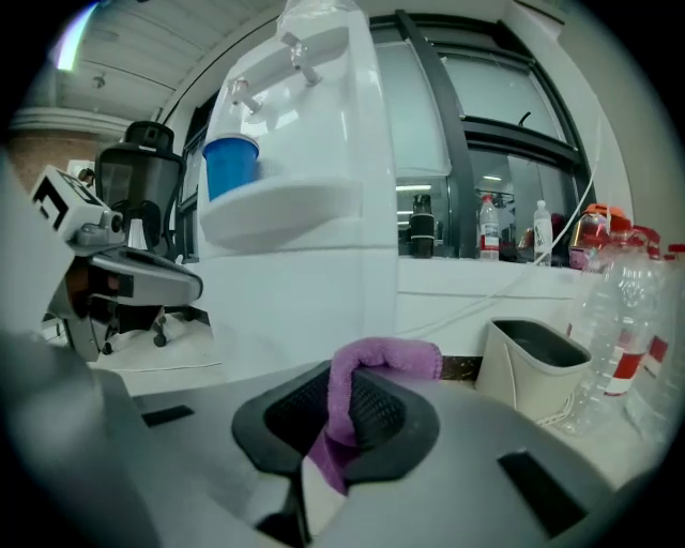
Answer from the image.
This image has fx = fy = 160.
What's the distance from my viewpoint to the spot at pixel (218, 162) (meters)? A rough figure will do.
About 0.13 meters
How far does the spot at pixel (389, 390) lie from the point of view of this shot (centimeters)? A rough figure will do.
About 6 centimeters
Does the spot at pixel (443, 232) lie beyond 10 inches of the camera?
Yes
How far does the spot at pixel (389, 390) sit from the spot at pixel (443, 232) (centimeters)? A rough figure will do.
About 83 centimeters
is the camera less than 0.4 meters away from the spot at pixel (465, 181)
No
